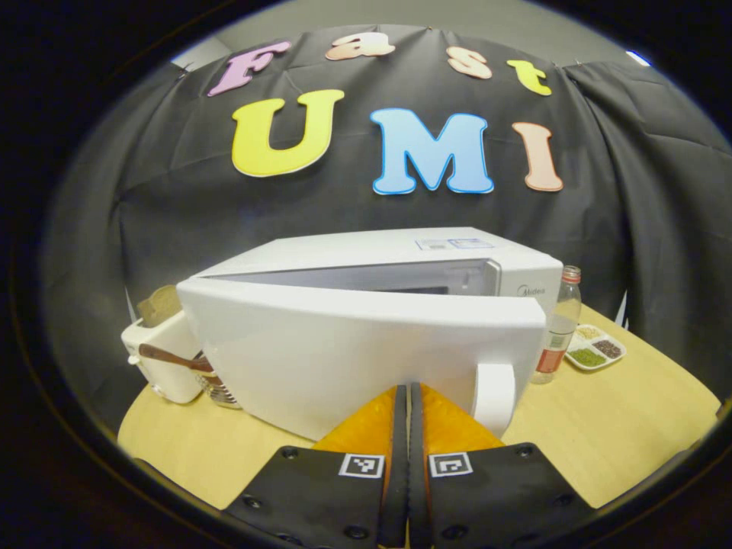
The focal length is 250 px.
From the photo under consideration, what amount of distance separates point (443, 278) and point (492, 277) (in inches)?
1.91

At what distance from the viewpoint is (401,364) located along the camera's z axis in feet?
0.472

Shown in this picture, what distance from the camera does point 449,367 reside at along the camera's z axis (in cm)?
13.4

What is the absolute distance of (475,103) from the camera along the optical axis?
0.549 metres

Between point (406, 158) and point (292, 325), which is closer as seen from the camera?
point (292, 325)

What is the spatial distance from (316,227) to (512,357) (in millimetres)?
637

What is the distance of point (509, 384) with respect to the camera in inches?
4.29

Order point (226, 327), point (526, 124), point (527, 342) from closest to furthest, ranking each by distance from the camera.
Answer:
point (527, 342), point (226, 327), point (526, 124)

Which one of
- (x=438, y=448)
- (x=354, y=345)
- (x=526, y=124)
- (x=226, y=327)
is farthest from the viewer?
(x=526, y=124)

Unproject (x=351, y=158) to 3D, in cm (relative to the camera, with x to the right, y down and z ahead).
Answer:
(-5.3, -37.2, 61.9)

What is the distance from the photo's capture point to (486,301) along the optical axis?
0.135 meters

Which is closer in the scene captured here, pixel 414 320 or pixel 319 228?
pixel 414 320

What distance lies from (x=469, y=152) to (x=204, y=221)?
2.739 feet

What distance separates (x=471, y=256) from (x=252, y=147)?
71.2 centimetres

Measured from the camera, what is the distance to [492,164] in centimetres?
59.5

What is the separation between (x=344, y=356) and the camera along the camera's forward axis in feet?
0.512

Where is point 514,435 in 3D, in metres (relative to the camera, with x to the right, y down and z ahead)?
(0.200, 0.268, 0.228)

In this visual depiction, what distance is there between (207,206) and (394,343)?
0.750 meters

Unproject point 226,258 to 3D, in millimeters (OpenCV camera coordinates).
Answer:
(-431, -55, 656)

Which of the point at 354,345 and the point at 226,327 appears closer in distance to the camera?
the point at 354,345

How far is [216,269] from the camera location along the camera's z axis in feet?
0.868

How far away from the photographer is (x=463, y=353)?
0.421 feet

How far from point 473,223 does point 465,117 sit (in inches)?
15.87
